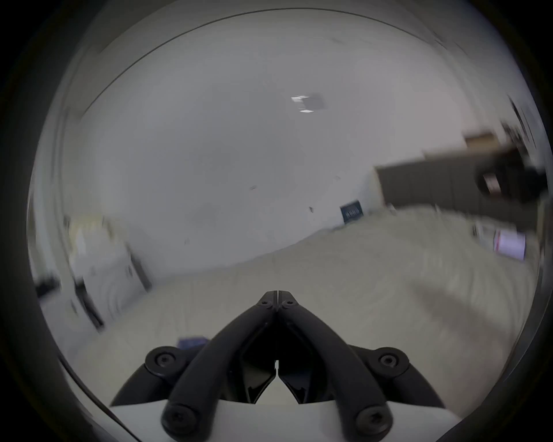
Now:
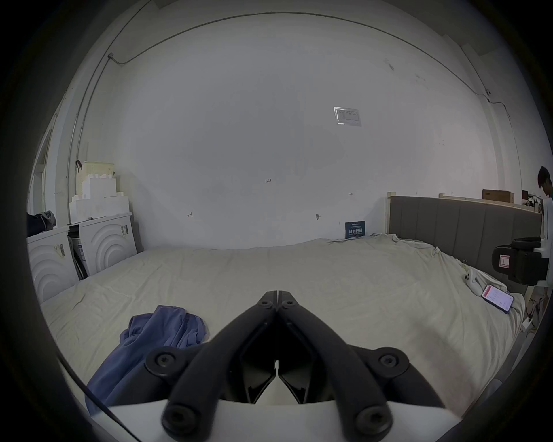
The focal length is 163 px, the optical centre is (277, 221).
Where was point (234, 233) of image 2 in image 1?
[234, 246]
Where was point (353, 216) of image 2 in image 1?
[345, 199]
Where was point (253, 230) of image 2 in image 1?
[252, 238]
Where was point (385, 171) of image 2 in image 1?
[366, 146]
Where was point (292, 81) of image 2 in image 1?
[252, 81]
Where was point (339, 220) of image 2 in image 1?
[333, 206]
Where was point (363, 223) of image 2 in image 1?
[357, 203]
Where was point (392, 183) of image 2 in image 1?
[376, 156]
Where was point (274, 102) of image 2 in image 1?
[239, 107]
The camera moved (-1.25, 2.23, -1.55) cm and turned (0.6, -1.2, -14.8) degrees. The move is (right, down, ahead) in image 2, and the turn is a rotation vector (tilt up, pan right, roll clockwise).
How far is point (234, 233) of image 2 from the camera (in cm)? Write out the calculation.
Same point in image 1: (234, 246)
Lens distortion: small
With the camera's turn undone = (234, 246) rotated by (-0.6, 1.2, 14.8) degrees = (232, 236)
Shift in y = 236 - 233 = 3 px, too small to triangulate
Depth: about 119.2 cm
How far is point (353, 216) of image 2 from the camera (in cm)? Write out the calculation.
Same point in image 1: (345, 199)
Lens distortion: too large to triangulate
Depth: about 117.7 cm
